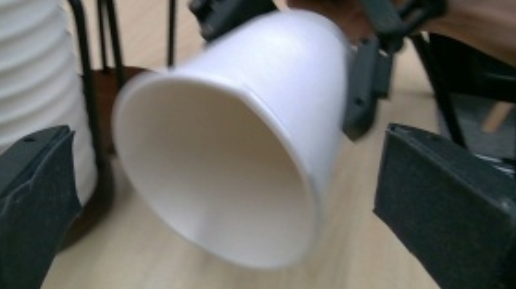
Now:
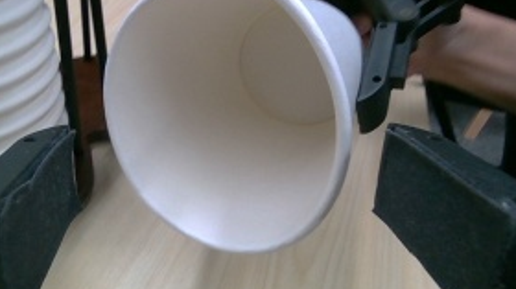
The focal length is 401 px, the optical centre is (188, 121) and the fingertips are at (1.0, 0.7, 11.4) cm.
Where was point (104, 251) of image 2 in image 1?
[127, 257]
